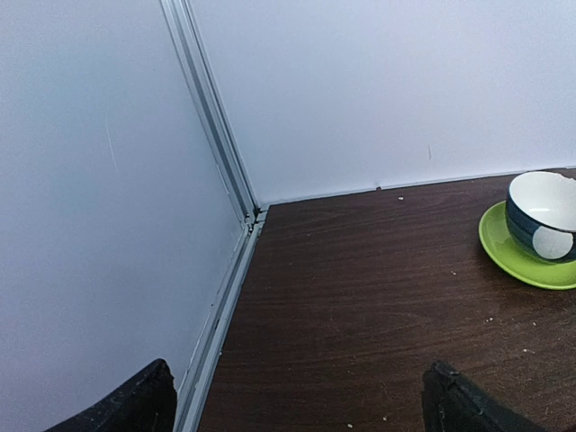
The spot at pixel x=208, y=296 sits 0.35 metres from the camera.
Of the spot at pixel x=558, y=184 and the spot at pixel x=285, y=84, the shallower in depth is the spot at pixel x=558, y=184.
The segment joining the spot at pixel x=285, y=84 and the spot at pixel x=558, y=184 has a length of 0.38 metres.
